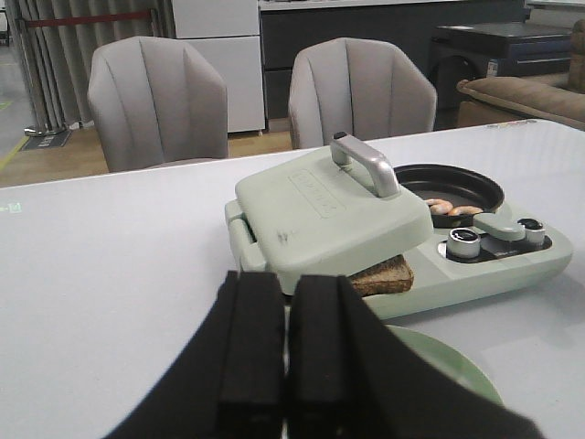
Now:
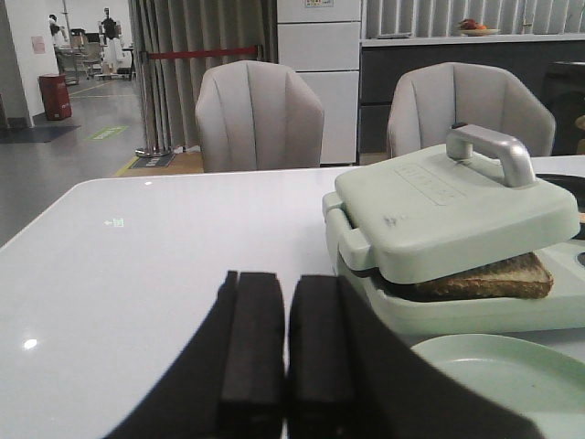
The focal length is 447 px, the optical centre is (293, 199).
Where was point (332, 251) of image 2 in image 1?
[236, 259]
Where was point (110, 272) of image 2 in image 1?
[15, 302]
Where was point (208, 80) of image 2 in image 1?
[99, 61]
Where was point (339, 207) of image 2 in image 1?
[240, 217]
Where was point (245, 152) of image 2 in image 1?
[148, 134]
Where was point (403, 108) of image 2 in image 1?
[302, 86]
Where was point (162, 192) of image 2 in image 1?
[60, 201]
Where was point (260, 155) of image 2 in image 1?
[164, 136]
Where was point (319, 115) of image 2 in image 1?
[222, 92]
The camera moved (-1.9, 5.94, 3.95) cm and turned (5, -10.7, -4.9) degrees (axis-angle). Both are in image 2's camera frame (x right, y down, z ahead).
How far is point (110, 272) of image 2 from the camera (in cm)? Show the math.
In image 1: (15, 302)
Lens distortion: small
With the camera's turn undone = (15, 302) rotated by (-5, 10.7, 4.9) degrees = (107, 313)
Shift in y = 313 - 272 = 41 px
Pixels from centre = 313 - 199 = 114 px
Depth = (focal length * move down - pixels from centre * move ahead) / shift = (447 * 5.94 - 114 * 3.95) / 41 = (2655.18 - 450.3) / 41 = 2204.88 / 41 = 53.8 cm
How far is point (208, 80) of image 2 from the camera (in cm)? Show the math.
In image 1: (99, 61)
Lens distortion: small
With the camera's turn undone = (99, 61) rotated by (-5, 10.7, 4.9) degrees = (205, 98)
Shift in y = 98 - 80 = 18 px
Pixels from centre = 98 - 199 = -101 px
Depth = (focal length * move down - pixels from centre * move ahead) / shift = (447 * 5.94 - (-101) * 3.95) / 18 = (2655.18 - (-398.95)) / 18 = 3054.13 / 18 = 169.7 cm
